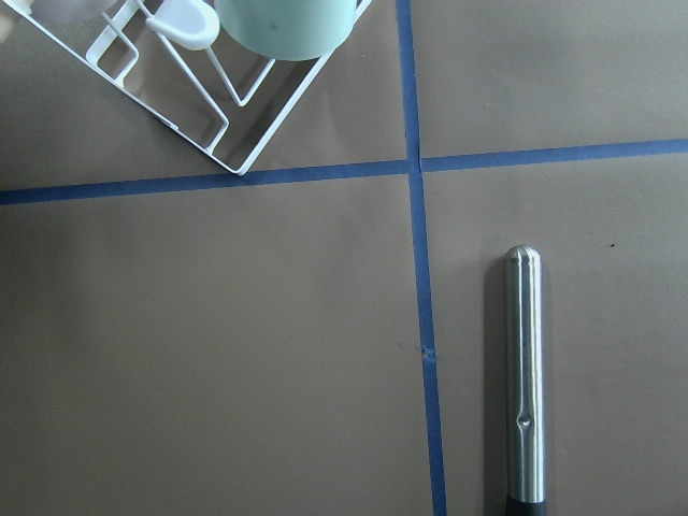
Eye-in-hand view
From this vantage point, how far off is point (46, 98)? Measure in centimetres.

Approximately 34.8 cm

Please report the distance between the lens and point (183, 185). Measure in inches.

Approximately 13.8 in

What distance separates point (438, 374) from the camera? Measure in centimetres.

Approximately 35.4 cm

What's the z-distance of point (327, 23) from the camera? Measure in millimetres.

Approximately 243 mm

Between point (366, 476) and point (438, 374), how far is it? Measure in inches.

Approximately 3.5 in

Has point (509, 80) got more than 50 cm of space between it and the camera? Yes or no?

No

